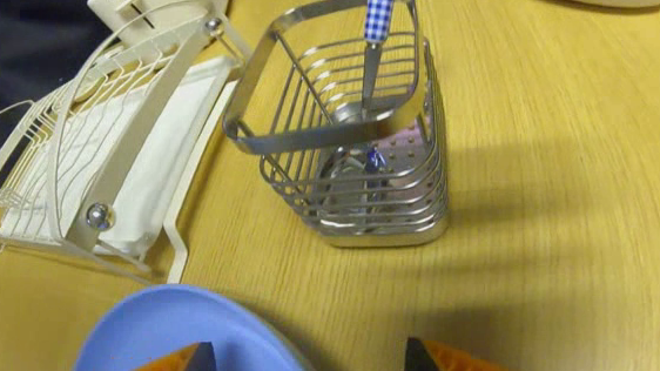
> depth check: pixel 444,107 vs pixel 444,269, which is farther
Reply in plain English.
Pixel 444,107 sits farther back.
> As seen in the photo, which lies farther from the camera: pixel 236,76 or pixel 190,54? Reply in plain English.
The more distant is pixel 236,76.
> What is the distance between the camera and pixel 539,141? Reply in plain English.
I'd estimate 0.187 m.
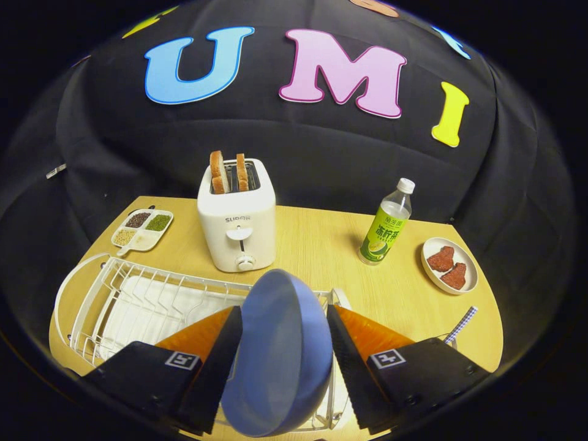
> depth check: pixel 240,163 vs pixel 162,169, which is farther
Reply in plain English.
Pixel 162,169 sits farther back.
> As seen in the photo, which lies farther from the camera: pixel 304,184 or pixel 205,185? Reply in plain English.
The more distant is pixel 304,184.
> What is the distance between the camera and pixel 187,182? Reply in plain English.
I'd estimate 0.546 m.
